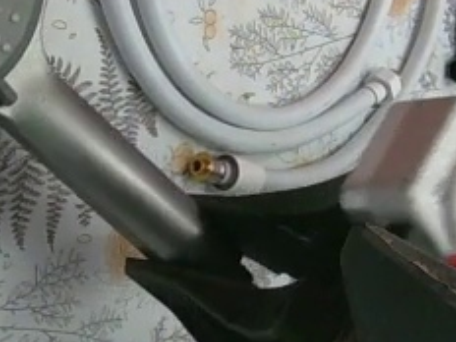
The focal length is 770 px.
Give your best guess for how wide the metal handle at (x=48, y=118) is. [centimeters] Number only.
2.9
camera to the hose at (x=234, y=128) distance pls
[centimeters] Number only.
44.5
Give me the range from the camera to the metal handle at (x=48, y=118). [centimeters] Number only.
30.6
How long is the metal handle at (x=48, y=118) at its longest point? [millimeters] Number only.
111
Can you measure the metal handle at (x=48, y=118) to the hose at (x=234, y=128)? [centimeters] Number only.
16.8
